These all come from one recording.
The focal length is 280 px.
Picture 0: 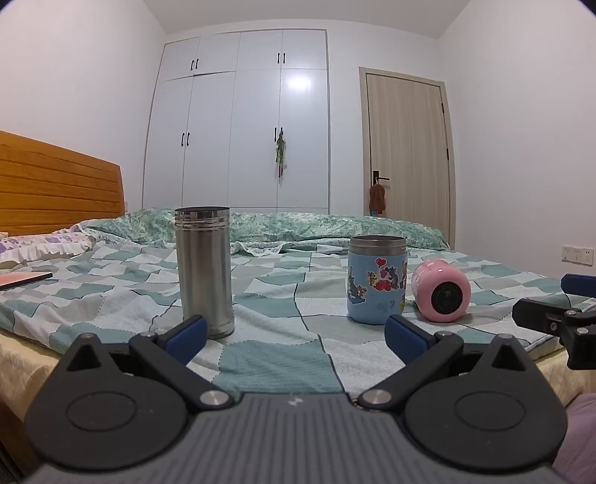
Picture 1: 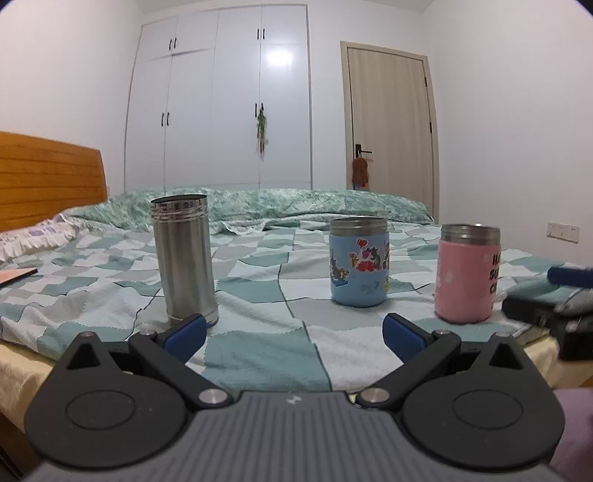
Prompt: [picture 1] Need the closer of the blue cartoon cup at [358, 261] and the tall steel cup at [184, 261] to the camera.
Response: The tall steel cup

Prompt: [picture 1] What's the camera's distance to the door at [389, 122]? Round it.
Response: 7 ft

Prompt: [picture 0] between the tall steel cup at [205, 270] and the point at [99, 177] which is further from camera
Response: The point at [99, 177]

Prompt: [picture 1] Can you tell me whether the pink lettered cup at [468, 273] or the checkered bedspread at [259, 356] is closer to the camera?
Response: The checkered bedspread

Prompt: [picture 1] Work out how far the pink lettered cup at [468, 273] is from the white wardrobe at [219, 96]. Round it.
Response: 8 ft

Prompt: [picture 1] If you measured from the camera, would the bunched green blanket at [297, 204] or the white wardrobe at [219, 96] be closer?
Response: The bunched green blanket

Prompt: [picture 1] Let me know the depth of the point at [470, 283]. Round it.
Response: 1 ft

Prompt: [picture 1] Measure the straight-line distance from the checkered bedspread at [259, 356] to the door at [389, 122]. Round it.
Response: 8 ft

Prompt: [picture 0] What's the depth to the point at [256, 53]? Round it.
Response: 7 ft

